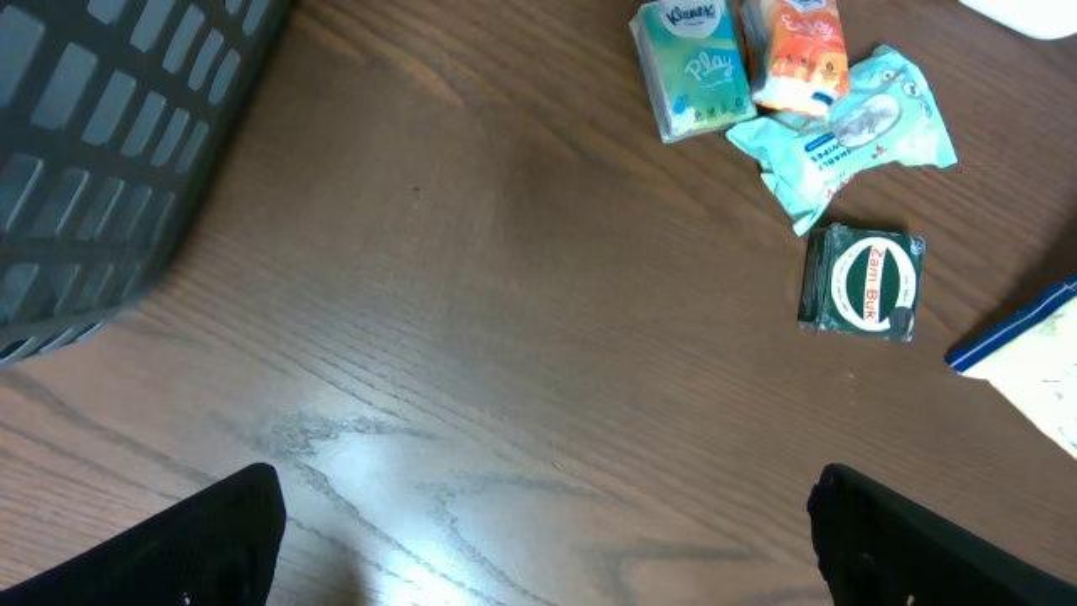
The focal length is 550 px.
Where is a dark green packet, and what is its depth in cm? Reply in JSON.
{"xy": [862, 268], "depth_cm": 32.2}
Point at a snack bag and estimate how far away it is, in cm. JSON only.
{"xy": [795, 34], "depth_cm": 28.8}
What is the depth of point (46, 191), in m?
0.17
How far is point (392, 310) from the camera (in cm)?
31.3
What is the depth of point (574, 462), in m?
0.33
